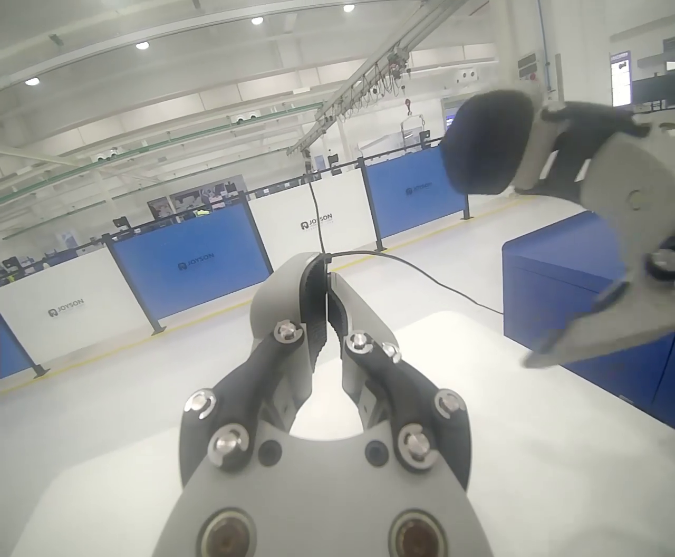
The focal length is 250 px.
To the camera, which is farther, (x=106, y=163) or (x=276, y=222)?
(x=106, y=163)

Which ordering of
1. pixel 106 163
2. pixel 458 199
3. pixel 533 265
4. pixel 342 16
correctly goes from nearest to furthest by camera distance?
1. pixel 533 265
2. pixel 458 199
3. pixel 342 16
4. pixel 106 163

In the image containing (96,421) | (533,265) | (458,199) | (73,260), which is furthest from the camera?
(458,199)

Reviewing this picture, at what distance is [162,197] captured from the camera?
220.97 inches

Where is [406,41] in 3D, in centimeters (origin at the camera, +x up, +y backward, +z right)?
(411.6, -414.7, 136.9)

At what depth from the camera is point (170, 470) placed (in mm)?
436

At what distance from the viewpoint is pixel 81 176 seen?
15.619 ft

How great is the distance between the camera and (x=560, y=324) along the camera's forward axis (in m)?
0.463

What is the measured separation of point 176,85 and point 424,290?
19.143ft

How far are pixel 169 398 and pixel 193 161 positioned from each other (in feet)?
18.798

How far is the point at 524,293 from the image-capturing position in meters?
0.527

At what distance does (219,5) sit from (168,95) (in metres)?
2.334

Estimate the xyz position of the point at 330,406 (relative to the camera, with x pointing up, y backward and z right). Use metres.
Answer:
(-0.246, -0.479, 0.005)

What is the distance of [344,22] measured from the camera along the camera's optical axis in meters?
4.602

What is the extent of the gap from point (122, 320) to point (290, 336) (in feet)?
11.967

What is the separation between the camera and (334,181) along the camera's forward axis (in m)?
2.930

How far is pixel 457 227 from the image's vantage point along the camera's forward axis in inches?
131.09

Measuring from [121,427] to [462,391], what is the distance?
215.6cm

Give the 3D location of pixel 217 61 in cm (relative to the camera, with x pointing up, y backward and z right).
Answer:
(416.6, -460.8, -213.8)

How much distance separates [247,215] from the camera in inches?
110.33

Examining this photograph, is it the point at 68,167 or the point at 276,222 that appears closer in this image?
the point at 276,222

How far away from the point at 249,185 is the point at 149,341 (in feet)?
15.653
